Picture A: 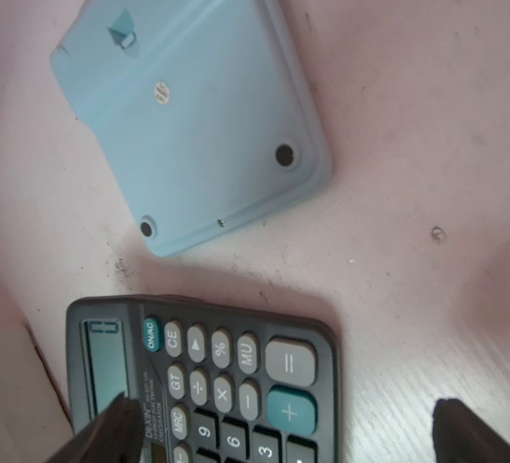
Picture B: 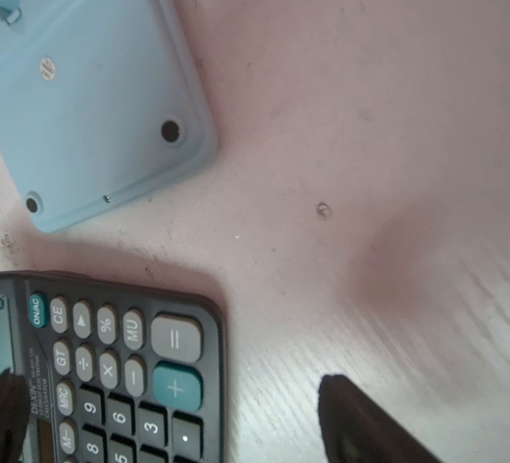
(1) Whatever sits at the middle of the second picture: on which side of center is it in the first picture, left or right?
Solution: right
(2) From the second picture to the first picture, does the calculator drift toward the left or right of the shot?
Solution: right
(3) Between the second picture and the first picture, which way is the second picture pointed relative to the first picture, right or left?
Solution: right
